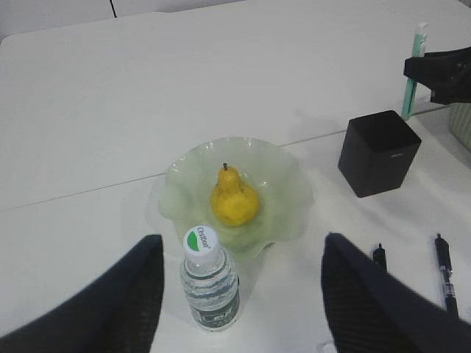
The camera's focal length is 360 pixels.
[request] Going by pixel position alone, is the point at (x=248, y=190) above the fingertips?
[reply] Yep.
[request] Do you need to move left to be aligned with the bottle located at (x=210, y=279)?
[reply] Yep.
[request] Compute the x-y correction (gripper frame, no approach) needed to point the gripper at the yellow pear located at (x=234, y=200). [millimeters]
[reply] Left by 7 mm, down by 153 mm.
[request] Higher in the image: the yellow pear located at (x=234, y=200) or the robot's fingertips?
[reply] The yellow pear located at (x=234, y=200).
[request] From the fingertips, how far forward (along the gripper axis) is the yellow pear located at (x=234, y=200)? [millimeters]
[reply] 346 mm.
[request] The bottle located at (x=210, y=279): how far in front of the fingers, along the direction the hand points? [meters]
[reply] 0.181 m.
